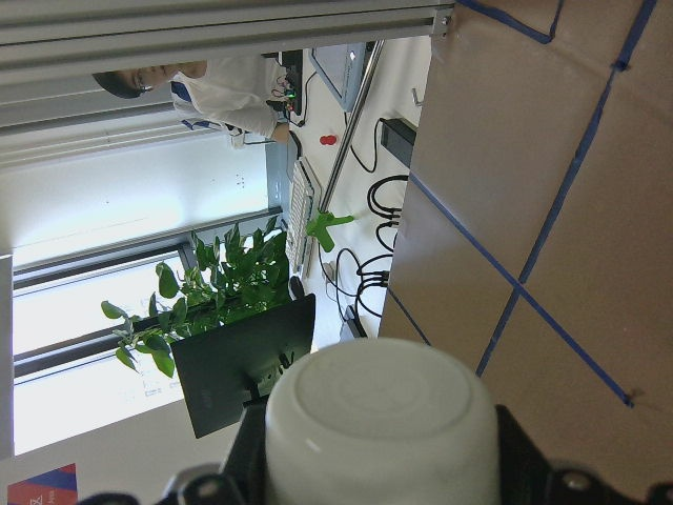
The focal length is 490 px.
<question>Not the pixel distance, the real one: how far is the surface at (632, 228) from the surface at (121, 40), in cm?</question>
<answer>45.2</answer>
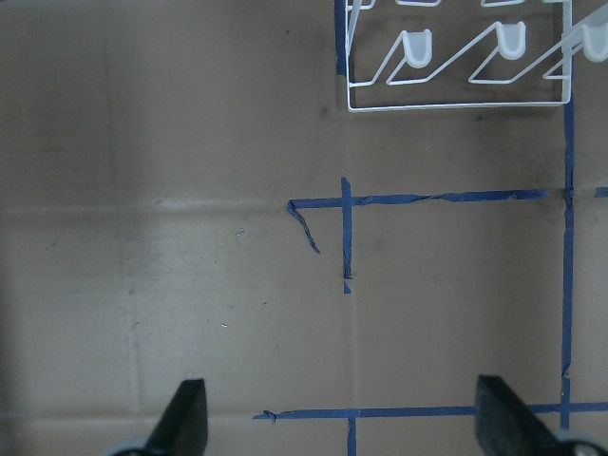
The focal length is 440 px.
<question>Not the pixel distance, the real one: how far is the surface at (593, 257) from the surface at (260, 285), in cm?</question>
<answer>36.3</answer>
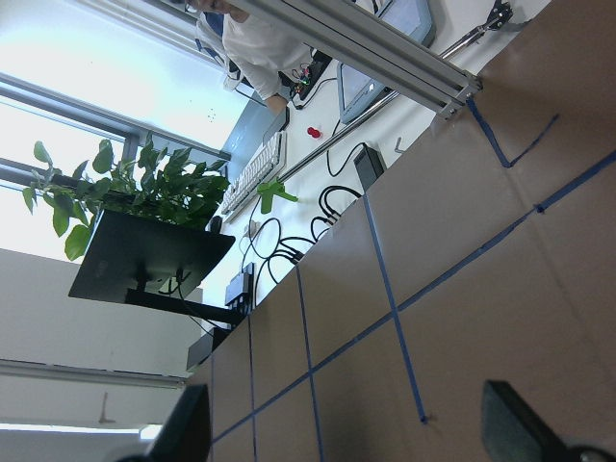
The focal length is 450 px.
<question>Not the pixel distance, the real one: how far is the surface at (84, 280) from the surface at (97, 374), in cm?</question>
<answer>28.7</answer>
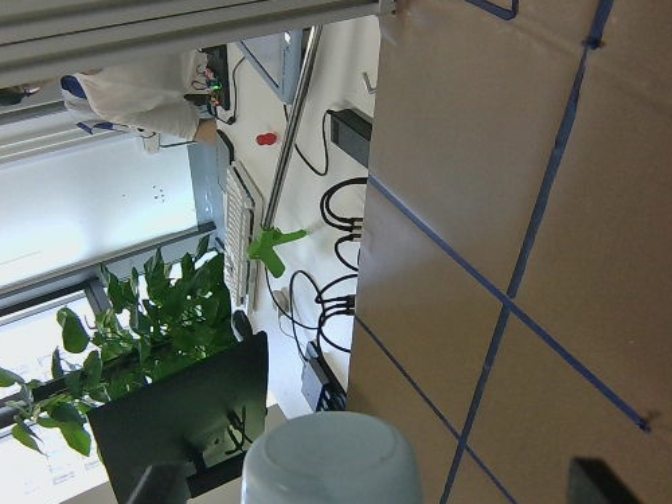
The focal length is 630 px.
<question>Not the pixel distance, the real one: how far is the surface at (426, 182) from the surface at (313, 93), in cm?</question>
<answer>36.5</answer>
